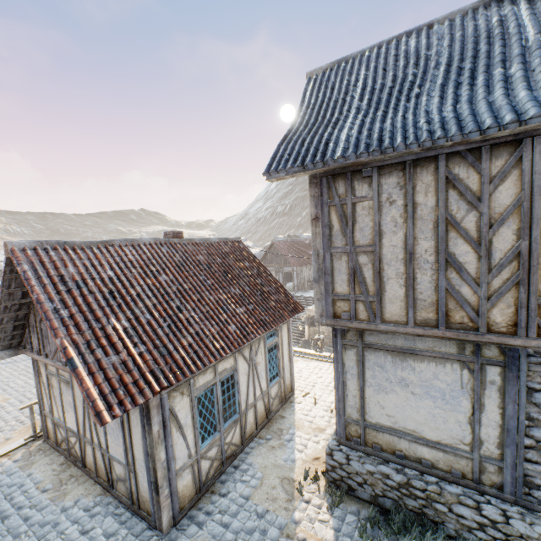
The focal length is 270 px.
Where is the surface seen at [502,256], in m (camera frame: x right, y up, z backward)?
(3.35, 0.20, -3.91)

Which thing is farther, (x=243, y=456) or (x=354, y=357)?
(x=243, y=456)

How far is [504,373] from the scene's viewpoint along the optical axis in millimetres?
4527

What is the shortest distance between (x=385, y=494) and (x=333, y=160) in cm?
671

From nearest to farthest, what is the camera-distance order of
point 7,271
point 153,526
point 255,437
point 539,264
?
1. point 539,264
2. point 153,526
3. point 7,271
4. point 255,437

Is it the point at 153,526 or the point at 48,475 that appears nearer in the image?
the point at 153,526

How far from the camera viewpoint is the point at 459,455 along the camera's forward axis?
501 centimetres

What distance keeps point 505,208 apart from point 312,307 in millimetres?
20105

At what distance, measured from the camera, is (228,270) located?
31.9ft

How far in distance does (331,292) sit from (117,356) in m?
4.34

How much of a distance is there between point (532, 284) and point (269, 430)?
24.6 ft

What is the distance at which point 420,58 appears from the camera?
5273 mm

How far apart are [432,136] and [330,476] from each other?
23.4 ft

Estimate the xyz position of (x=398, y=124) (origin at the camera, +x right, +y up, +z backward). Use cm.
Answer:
(202, 230, -427)

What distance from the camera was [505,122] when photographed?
3.33 meters

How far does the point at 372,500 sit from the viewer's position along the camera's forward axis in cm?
578

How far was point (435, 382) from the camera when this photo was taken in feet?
16.7

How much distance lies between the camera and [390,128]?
169 inches

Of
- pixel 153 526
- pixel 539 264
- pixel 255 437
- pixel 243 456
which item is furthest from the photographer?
pixel 255 437

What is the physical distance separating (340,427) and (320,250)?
13.5 ft

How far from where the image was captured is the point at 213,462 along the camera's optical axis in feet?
21.5

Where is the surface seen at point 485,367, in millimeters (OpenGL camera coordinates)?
(3697, -1663, -4648)
